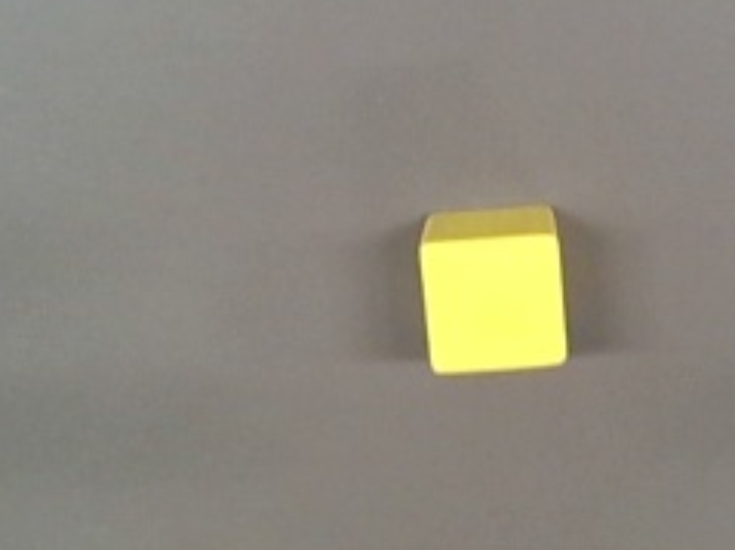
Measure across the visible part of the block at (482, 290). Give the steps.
Physical size ≈ 5.3 cm
Edges: (418, 296), (566, 284)
Apparent size = √((566 - 418)² + (296 - 284)²) = 148 px
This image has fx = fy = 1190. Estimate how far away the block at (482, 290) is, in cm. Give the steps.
Depth = focal length × physical size / apparent size = 1190 × 5.3 / 148 = 42.6 cm
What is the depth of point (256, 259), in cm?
47.5
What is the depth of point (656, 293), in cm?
47.3
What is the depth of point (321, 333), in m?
0.480
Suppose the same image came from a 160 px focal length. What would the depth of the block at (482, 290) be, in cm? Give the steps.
Depth = focal length × physical size / apparent size = 160 × 5.3 / 148 = 5.7 cm
